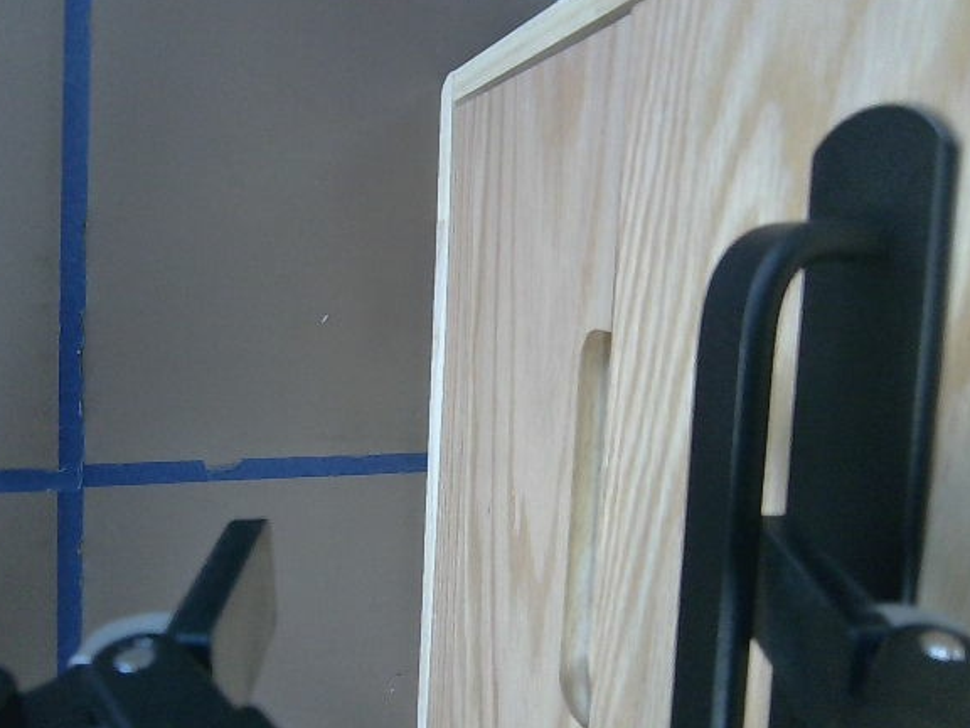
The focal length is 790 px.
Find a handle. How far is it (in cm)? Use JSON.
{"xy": [731, 508], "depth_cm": 13.2}
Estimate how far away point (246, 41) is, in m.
0.340
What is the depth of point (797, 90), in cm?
15.9
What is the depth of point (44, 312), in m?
0.325
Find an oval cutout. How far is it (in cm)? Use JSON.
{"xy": [583, 521], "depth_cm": 24.5}
